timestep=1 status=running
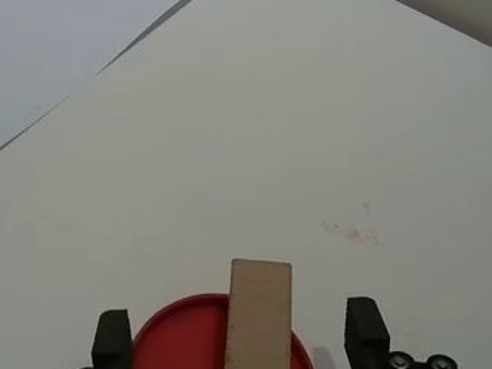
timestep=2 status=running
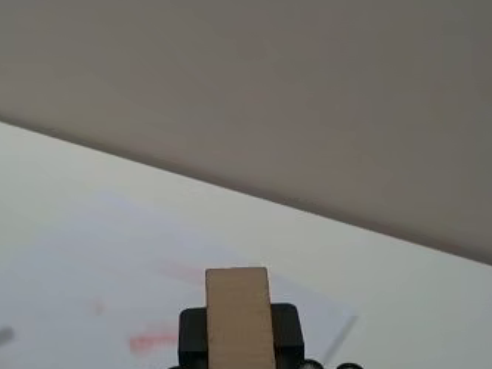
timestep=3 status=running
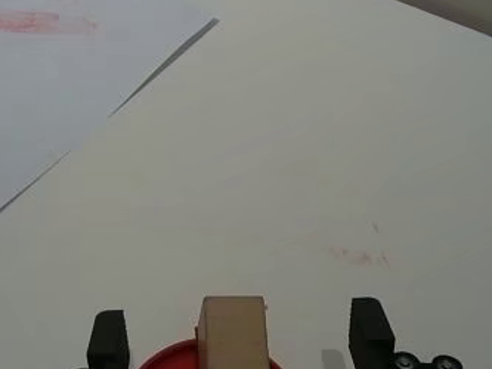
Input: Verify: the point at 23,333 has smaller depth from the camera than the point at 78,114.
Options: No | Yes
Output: Yes
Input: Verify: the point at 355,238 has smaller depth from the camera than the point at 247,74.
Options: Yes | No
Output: Yes
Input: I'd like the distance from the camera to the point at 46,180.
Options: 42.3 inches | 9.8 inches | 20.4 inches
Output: 9.8 inches
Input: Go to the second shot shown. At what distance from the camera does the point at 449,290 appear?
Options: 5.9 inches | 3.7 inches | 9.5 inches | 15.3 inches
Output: 15.3 inches
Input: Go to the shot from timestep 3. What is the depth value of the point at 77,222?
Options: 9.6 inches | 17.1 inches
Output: 9.6 inches
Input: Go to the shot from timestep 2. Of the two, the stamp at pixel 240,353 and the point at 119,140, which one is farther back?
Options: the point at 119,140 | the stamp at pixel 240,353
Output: the point at 119,140
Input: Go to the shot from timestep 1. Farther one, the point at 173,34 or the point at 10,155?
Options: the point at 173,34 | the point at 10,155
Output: the point at 173,34
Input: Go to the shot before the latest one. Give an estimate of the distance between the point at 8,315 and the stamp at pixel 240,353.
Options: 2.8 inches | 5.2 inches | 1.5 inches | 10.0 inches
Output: 10.0 inches
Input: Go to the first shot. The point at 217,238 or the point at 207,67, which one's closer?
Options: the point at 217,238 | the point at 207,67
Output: the point at 217,238
